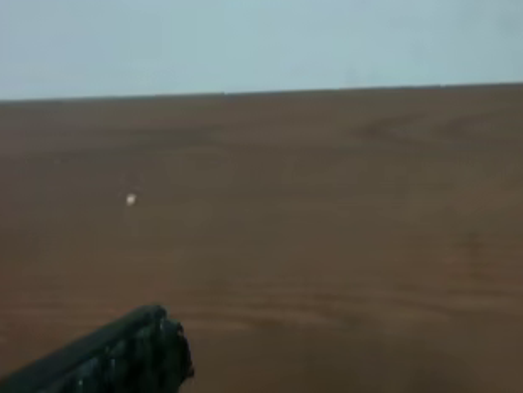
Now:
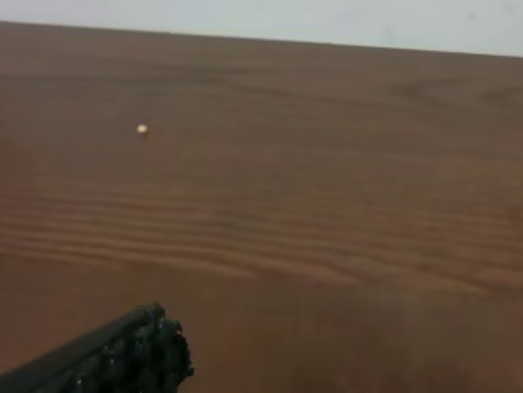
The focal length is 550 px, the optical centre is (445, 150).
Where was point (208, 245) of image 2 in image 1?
[206, 303]
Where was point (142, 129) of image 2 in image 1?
[131, 198]
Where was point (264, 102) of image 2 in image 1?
[240, 158]
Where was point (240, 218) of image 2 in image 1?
[232, 275]
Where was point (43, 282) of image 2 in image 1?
hidden
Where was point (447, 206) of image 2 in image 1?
[415, 242]
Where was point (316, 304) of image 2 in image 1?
[307, 346]
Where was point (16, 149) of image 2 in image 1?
[17, 232]
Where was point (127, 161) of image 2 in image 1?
[122, 231]
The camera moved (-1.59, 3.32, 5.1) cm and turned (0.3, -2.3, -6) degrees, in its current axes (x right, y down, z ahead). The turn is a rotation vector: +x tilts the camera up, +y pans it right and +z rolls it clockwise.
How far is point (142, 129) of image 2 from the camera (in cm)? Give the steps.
In image 1: (131, 198)
Lens distortion: small
With the camera's turn undone = (131, 198) rotated by (-0.3, 2.3, 6) degrees = (156, 169)
Shift in y = 169 - 129 = 40 px
Pixels from centre = 169 - 150 = 19 px
Depth = (focal length * move down - pixels from centre * move ahead) / shift = (550 * 3.32 - 19 * 5.1) / 40 = (1826 - 96.9) / 40 = 1729.1 / 40 = 43.2 cm
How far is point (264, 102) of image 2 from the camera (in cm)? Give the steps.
In image 1: (240, 158)
Lens distortion: small
With the camera's turn undone = (240, 158) rotated by (-0.3, 2.3, 6) degrees = (265, 141)
Shift in y = 141 - 102 = 39 px
Pixels from centre = 141 - 150 = -9 px
Depth = (focal length * move down - pixels from centre * move ahead) / shift = (550 * 3.32 - (-9) * 5.1) / 39 = (1826 - (-45.9)) / 39 = 1871.9 / 39 = 48.0 cm
